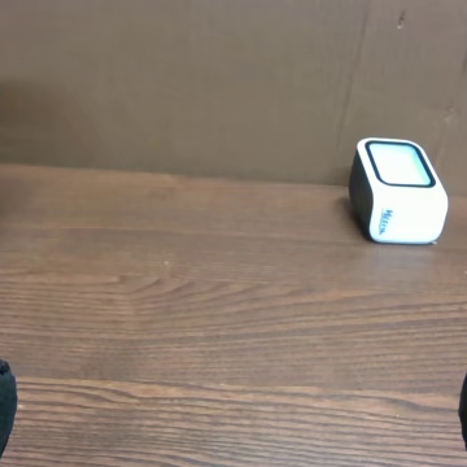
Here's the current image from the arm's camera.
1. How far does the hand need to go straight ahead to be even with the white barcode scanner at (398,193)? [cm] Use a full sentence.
Counting only the direction the gripper points, the white barcode scanner at (398,193) is ahead of the jaw tips by 36.8 centimeters.
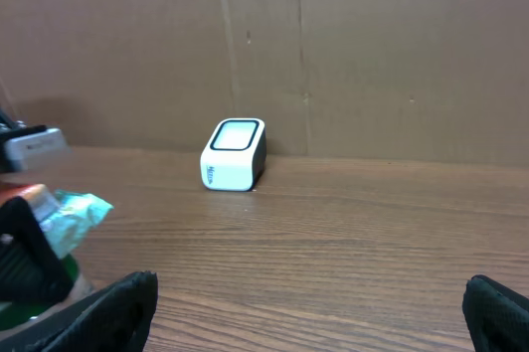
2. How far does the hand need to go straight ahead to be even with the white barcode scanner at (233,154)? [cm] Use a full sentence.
Counting only the direction the gripper points, the white barcode scanner at (233,154) is ahead of the jaw tips by 40.5 centimeters.
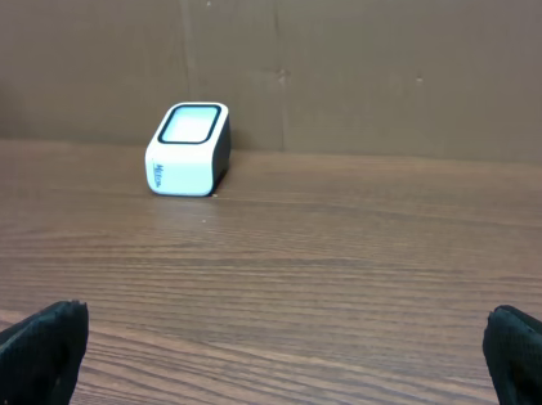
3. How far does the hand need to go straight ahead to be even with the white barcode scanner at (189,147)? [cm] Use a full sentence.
Counting only the direction the gripper points, the white barcode scanner at (189,147) is ahead of the jaw tips by 40.9 centimeters.
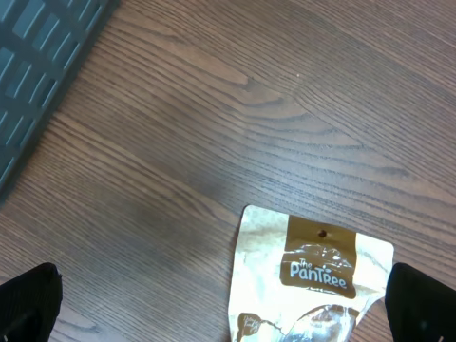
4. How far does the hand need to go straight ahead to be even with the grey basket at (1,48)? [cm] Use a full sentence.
Counting only the direction the gripper points, the grey basket at (1,48) is ahead of the jaw tips by 11.4 centimeters.
